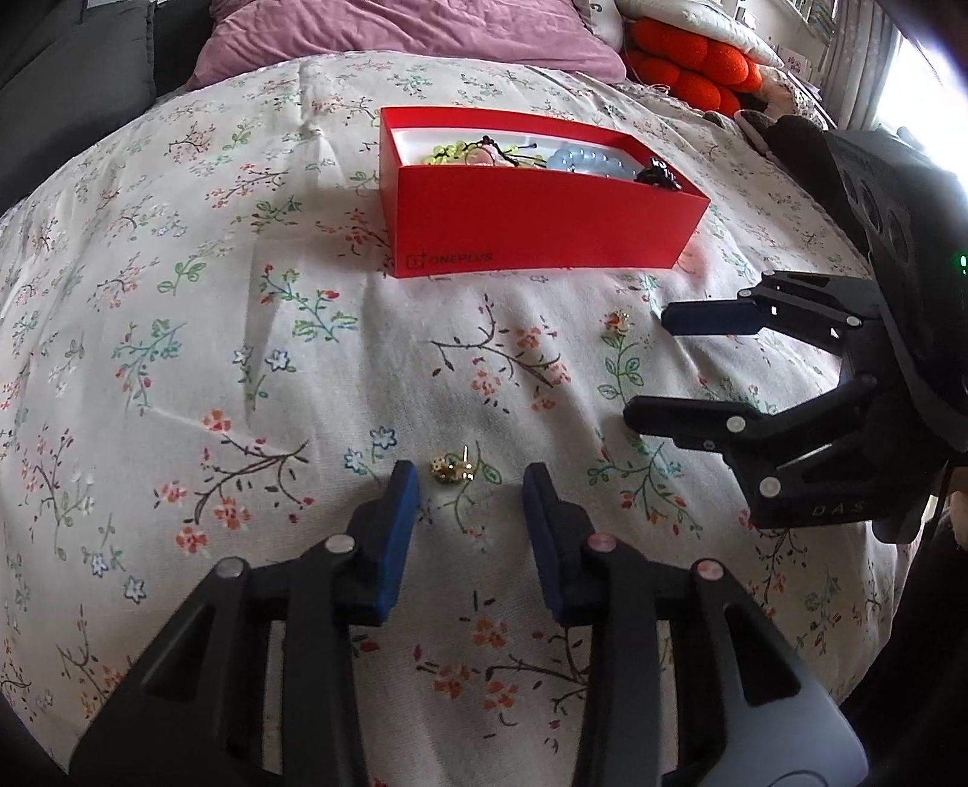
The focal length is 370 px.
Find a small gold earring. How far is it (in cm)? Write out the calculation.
Location: (450, 469)
Edge pixels: (434, 476), (471, 461)
Apparent size = sqrt((471 - 434)^2 + (476 - 461)^2) = 40 px
Real size: about 1.3 cm
Depth = focal length * real size / apparent size = 370 * 1.3 / 40 = 12.0 cm
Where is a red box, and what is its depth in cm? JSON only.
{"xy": [544, 218], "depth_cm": 15.8}
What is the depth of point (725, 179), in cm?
35.9
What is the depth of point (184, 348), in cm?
12.3
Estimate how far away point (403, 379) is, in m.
0.134
